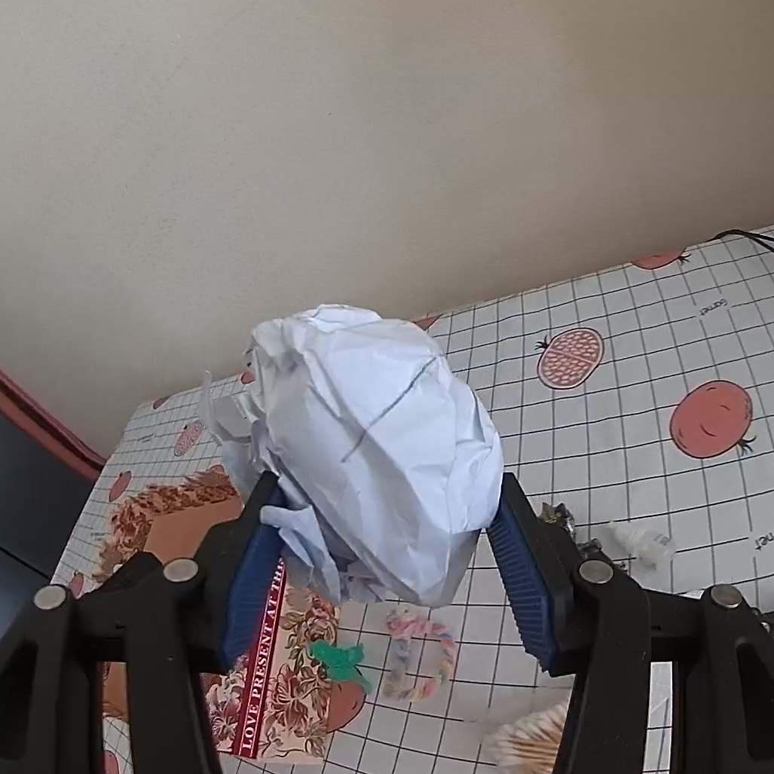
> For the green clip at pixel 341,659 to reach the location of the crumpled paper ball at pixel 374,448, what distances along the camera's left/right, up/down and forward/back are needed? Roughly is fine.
right: 3 cm, up: 19 cm, back: 18 cm
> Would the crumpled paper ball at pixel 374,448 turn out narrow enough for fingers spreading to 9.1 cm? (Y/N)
Y
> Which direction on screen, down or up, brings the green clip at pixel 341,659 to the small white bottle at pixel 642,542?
up
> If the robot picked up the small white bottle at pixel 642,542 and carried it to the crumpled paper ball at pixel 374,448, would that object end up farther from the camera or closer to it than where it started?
closer
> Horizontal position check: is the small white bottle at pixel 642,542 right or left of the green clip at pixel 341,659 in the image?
right
